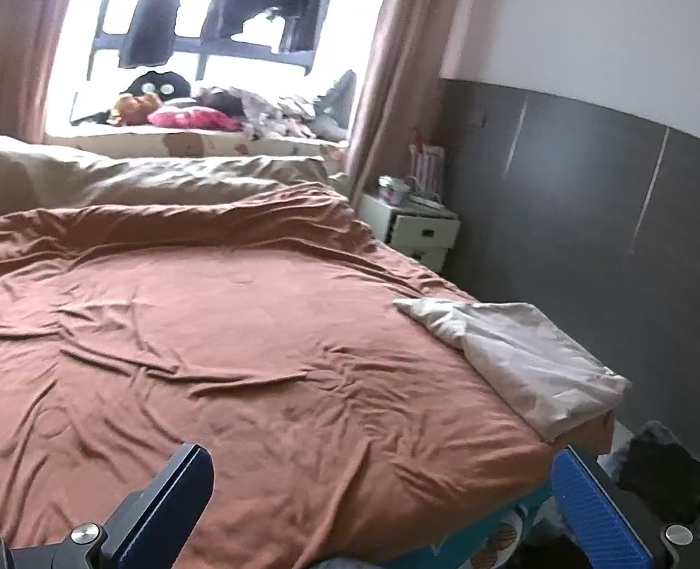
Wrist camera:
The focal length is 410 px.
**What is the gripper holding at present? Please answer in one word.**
Nothing

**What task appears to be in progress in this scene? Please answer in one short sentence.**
The task appears to involve handling or tidying fabric items on a bed.

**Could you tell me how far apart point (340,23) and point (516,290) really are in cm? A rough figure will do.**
About 197 cm

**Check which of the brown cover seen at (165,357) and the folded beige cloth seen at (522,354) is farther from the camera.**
The folded beige cloth

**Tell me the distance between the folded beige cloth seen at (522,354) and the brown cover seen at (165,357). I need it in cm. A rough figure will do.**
About 60 cm

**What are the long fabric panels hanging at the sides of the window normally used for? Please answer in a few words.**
Blocking light and providing privacy

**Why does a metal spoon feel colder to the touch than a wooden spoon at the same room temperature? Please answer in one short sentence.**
Metal conducts heat away from the skin faster than wood does.

